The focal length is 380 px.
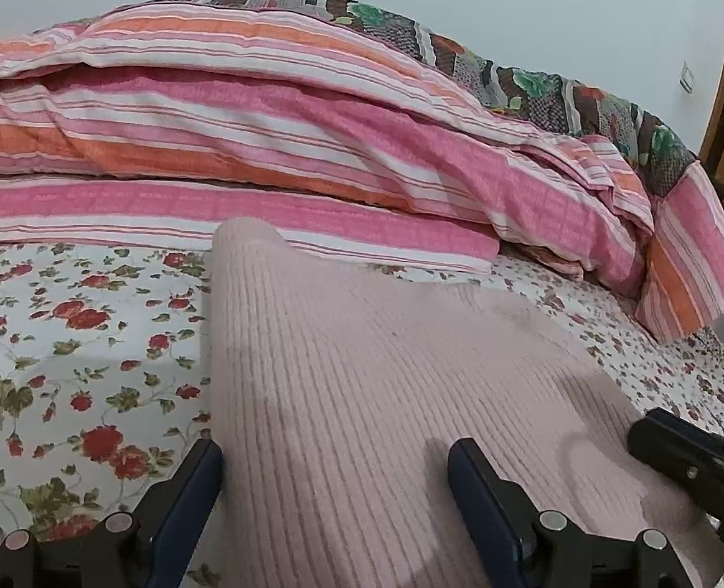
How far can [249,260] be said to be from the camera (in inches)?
7.68

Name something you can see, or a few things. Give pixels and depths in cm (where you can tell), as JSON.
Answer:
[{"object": "striped quilt", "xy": [217, 131], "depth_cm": 31.8}, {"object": "small sweater", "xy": [374, 443], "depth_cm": 11.1}, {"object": "flowered sheet", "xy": [0, 381]}]

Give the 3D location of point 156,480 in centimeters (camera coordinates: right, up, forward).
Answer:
(-7.8, -6.9, 11.8)

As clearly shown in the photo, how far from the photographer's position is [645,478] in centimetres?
11.8

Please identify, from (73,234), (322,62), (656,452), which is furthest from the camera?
(322,62)

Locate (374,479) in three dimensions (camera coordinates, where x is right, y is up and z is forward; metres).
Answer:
(0.004, -0.052, 0.100)

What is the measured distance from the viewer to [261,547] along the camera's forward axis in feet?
0.263

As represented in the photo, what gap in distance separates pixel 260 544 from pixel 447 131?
0.407 m

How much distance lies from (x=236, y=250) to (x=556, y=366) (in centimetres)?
18.3

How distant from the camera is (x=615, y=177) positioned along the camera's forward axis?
478 millimetres

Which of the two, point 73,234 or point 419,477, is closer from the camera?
point 419,477

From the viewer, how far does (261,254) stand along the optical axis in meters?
0.202

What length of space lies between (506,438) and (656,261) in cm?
57.6

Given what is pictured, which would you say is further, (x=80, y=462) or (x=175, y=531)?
(x=80, y=462)

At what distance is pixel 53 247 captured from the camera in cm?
23.1

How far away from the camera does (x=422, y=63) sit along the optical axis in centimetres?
44.2

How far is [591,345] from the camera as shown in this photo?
33.9 cm

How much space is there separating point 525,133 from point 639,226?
25.7 cm
